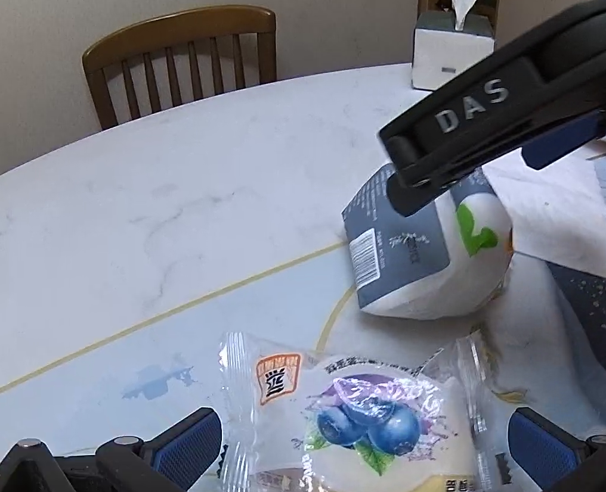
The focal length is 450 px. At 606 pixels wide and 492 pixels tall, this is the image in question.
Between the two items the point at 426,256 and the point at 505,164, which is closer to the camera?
the point at 426,256

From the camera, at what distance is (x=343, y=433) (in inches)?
5.02

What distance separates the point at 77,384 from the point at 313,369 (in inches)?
5.37

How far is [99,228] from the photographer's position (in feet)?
1.003

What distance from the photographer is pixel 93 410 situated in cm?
18.9

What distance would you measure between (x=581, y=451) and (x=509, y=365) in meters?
0.116

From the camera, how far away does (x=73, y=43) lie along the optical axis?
0.870 meters

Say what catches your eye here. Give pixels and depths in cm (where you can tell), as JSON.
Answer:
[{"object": "clear-wrapped blueberry cake packet", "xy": [355, 438]}, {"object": "white marble-patterned table", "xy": [131, 218], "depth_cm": 31.1}]

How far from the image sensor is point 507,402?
174 millimetres

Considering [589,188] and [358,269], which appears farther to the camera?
[589,188]

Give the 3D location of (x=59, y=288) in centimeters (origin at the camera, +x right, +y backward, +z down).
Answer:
(-15.9, -26.0, 2.2)

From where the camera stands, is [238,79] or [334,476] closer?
[334,476]

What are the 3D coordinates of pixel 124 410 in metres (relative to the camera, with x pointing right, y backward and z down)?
(-0.087, -0.189, 0.074)

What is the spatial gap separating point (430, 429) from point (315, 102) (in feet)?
1.253

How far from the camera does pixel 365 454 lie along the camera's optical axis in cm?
12.3

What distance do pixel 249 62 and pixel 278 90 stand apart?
0.625 metres

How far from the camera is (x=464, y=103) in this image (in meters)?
0.113

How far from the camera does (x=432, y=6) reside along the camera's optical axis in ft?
8.867
